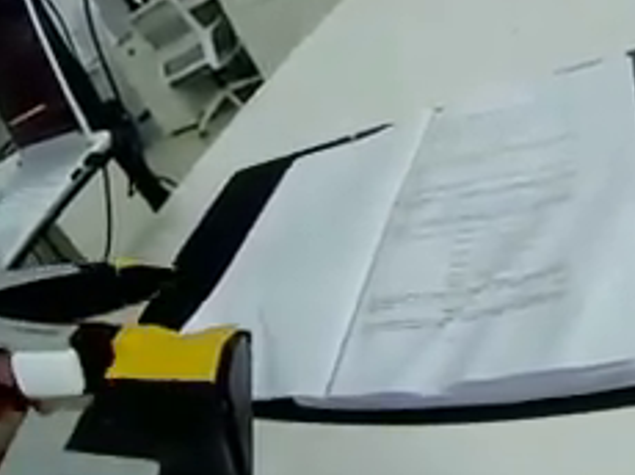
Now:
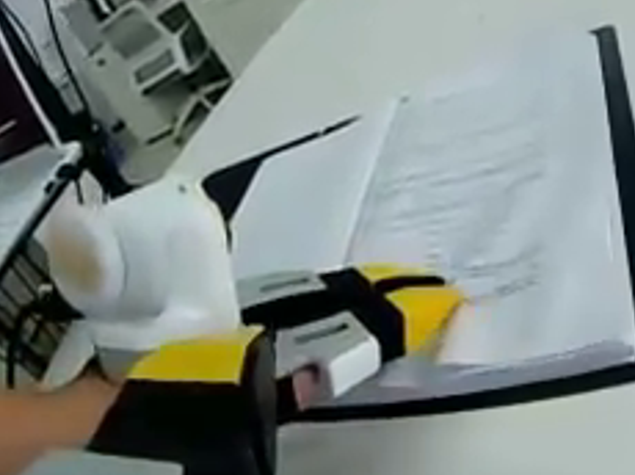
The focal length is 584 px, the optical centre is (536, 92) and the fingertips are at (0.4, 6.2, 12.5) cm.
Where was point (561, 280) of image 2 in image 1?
[585, 297]
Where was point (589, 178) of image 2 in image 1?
[619, 197]
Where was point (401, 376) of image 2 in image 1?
[420, 383]
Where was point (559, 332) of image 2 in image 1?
[581, 348]
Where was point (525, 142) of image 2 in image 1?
[558, 158]
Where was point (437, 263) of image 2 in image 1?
[463, 272]
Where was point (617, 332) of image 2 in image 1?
out of view
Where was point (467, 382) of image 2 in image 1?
[486, 393]
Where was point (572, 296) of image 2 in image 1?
[596, 314]
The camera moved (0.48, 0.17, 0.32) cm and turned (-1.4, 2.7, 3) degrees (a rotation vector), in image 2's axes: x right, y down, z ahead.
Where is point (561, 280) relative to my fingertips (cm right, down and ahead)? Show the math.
In image 1: (585, 297)
Lens distortion: small
Without the rotation = (585, 297) rotated by (1.4, -2.7, -3) degrees = (567, 278)
Parallax in x = 567 - 561 = 6 px, too small to triangulate
Estimated depth ~ 27.7 cm
Right of the camera ~ 1.2 cm
Down from the camera ~ 9.2 cm
Offset = (right, down, depth) - fingertips = (1.2, 9.2, 27.7) - (0.4, 6.2, 12.5) = (0.8, 3.0, 15.2) cm
If I closed now, would that point be between the fingertips? no
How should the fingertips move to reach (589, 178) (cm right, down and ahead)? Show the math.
In image 1: (619, 197)
Lens distortion: small
Without the rotation = (619, 197) rotated by (1.4, -2.7, -3) degrees = (596, 178)
Parallax in x = 596 - 589 = 7 px, too small to triangulate
Estimated depth ~ 33.7 cm
Right of the camera = (x - centre x) * depth / focal length = (589 - 536) * 33.7 / 584 = 3.1 cm
Down from the camera = (y - centre y) * depth / focal length = (178 - 92) * 33.7 / 584 = 5.0 cm
Offset = (right, down, depth) - fingertips = (3.1, 5.0, 33.7) - (0.4, 6.2, 12.5) = (2.7, -1.2, 21.2) cm
If I closed now, would that point be between the fingertips? no
